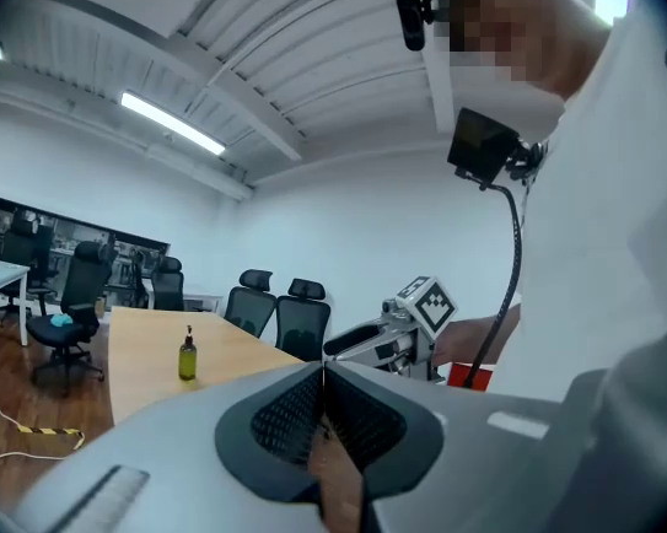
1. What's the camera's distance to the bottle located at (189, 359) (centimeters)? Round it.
41cm
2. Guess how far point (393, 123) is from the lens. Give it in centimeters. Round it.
148cm
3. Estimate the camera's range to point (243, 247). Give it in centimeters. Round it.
223cm
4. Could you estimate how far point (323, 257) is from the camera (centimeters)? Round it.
166cm
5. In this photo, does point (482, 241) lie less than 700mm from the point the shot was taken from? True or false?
False
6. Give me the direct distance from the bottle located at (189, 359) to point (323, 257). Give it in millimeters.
1332mm
